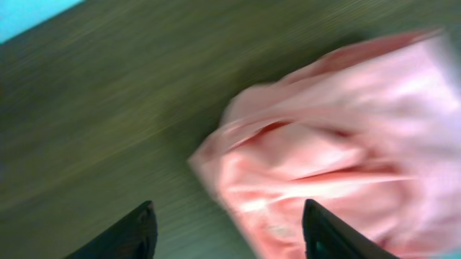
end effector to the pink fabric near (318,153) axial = 53 mm
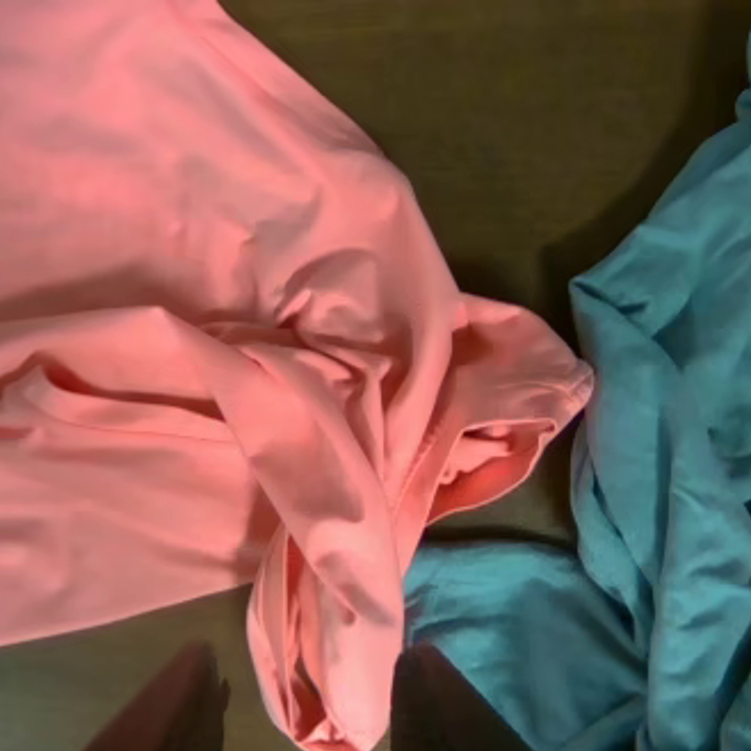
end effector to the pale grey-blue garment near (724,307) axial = 226 mm
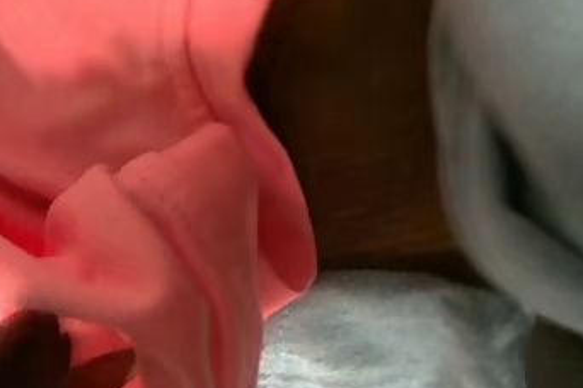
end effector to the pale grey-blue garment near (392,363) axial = 18 mm
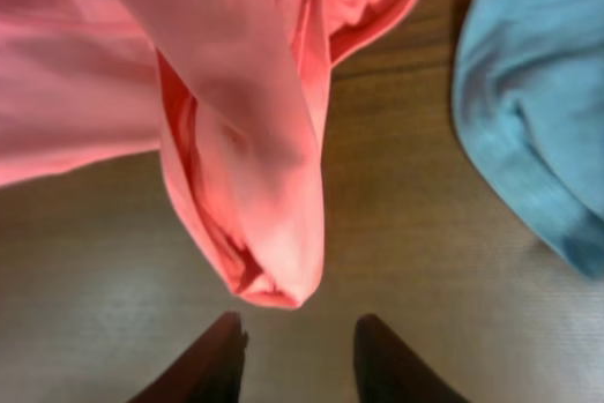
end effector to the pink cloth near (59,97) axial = 159 mm
